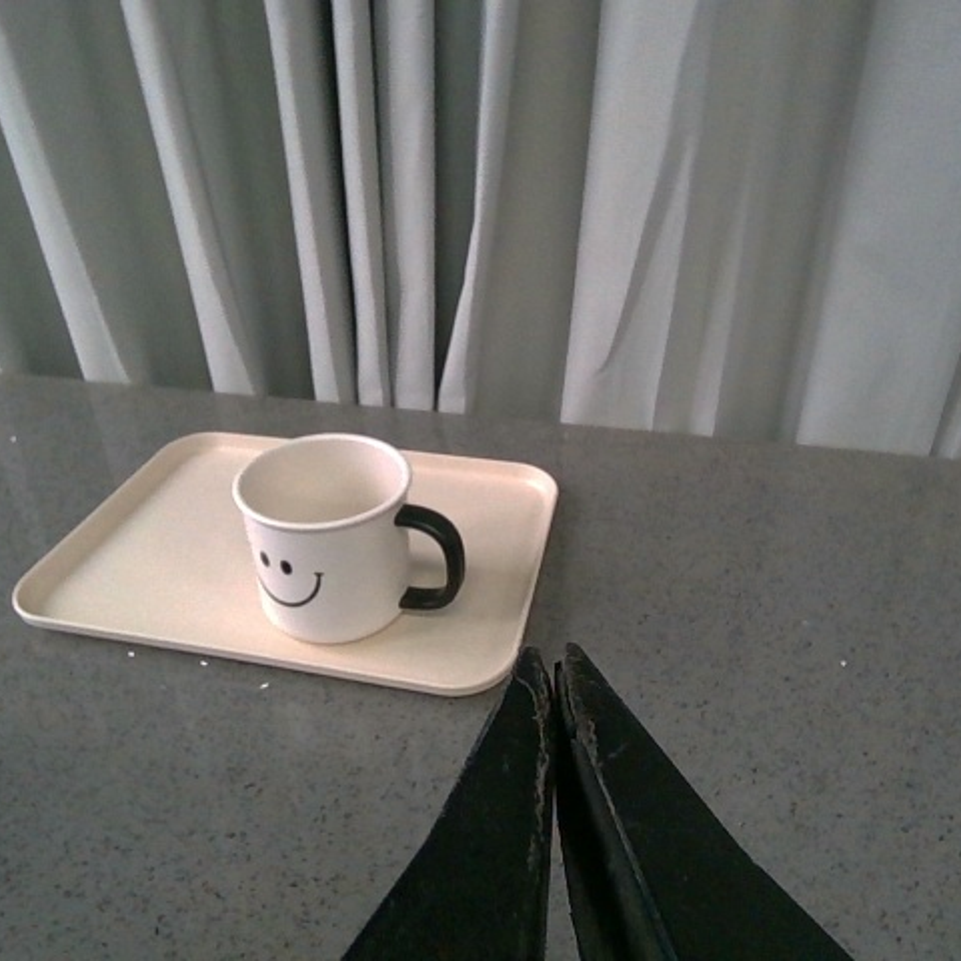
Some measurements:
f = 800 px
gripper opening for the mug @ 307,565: 3.8 in.
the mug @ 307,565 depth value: 15.9 in.
